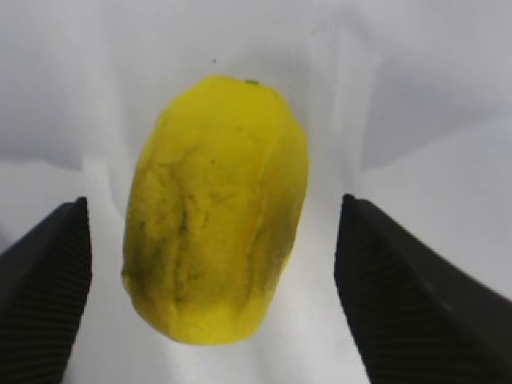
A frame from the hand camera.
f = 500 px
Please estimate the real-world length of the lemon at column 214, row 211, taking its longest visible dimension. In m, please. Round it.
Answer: Roughly 0.06 m
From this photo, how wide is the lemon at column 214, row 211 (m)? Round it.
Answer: Roughly 0.04 m
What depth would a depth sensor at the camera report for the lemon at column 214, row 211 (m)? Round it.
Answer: Roughly 0.11 m
